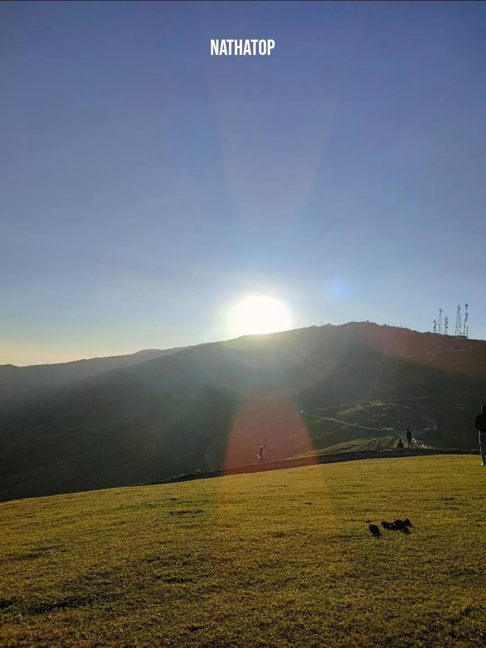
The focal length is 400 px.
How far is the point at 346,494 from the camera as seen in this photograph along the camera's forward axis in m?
18.0

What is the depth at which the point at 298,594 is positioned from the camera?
8.41 meters

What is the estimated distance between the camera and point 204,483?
2658 centimetres

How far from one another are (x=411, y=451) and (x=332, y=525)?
28158 mm

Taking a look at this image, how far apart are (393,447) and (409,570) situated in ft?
175

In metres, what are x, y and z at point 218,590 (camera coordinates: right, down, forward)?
(-0.53, 5.89, 8.75)

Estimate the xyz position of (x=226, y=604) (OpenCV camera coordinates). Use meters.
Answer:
(-0.34, 5.77, 8.15)

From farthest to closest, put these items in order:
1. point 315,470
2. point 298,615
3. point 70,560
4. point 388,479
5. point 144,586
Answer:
point 315,470
point 388,479
point 70,560
point 144,586
point 298,615

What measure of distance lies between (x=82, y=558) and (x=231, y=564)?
14.6 feet

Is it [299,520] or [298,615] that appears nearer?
[298,615]

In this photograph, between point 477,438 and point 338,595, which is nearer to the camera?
point 338,595

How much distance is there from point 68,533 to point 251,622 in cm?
957

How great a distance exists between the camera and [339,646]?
6766 mm

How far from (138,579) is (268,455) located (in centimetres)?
6746

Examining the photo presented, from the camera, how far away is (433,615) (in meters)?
7.43

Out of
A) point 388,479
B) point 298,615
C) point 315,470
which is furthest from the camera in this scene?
point 315,470

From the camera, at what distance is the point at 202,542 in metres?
11.8

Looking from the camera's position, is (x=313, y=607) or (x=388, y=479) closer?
(x=313, y=607)

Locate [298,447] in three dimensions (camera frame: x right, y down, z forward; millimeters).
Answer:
(10615, 23508, 75562)

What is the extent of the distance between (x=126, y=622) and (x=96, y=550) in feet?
15.3

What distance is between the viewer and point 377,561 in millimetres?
9836

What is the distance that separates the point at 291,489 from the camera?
20.4m

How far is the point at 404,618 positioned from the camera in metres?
7.38
